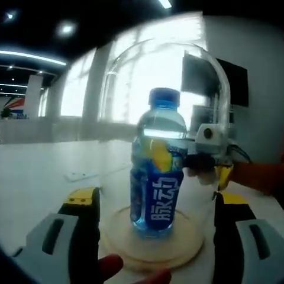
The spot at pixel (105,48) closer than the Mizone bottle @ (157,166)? nope
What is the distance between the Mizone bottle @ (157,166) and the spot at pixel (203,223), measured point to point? 17.9 centimeters
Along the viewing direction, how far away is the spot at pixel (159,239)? 14.5 centimeters
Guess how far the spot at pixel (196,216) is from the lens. 20.9 centimeters
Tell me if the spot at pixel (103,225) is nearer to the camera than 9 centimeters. nope
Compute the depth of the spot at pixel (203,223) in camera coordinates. 18.5 centimeters
